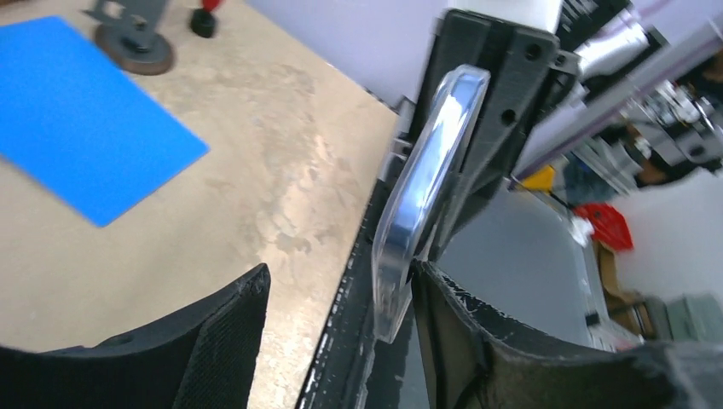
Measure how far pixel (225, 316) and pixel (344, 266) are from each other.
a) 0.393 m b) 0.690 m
a
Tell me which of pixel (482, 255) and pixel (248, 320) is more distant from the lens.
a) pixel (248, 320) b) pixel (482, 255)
b
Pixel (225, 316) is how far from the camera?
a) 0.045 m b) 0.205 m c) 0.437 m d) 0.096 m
d
